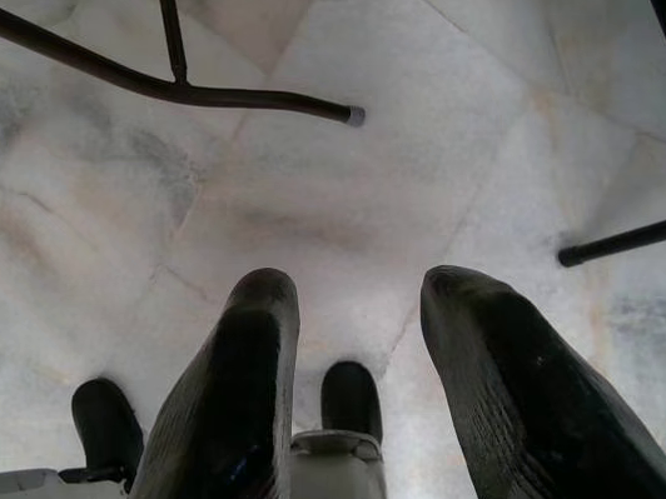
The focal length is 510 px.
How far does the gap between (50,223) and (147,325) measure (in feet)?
0.661

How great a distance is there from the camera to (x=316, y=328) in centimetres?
64.9

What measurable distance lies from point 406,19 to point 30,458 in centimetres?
77.8

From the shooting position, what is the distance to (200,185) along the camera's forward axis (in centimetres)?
68.1

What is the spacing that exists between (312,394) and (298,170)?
29.4 centimetres

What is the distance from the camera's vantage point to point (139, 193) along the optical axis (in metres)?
0.681

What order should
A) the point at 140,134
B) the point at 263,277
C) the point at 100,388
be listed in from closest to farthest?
the point at 263,277 → the point at 100,388 → the point at 140,134

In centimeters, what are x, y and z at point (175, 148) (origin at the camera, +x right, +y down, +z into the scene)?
(-21.9, -14.0, 69.0)

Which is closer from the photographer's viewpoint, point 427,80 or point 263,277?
point 263,277

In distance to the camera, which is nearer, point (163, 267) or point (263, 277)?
point (263, 277)

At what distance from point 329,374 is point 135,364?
0.253 metres

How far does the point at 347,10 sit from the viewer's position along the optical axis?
72.1 cm

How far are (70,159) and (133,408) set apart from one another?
355mm

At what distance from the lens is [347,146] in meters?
0.686

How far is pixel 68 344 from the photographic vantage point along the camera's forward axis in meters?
0.650

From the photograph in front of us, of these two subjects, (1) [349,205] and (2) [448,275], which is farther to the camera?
(1) [349,205]

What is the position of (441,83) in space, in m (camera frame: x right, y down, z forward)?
(0.147, -0.228, 0.699)

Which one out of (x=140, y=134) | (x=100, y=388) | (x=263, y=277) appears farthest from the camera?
(x=140, y=134)

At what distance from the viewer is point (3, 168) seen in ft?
2.264

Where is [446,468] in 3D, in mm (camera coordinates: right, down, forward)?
(137, 267, 621)

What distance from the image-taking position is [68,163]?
690 mm

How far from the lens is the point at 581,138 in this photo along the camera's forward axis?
2.250 feet

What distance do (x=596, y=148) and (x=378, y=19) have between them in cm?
34.4
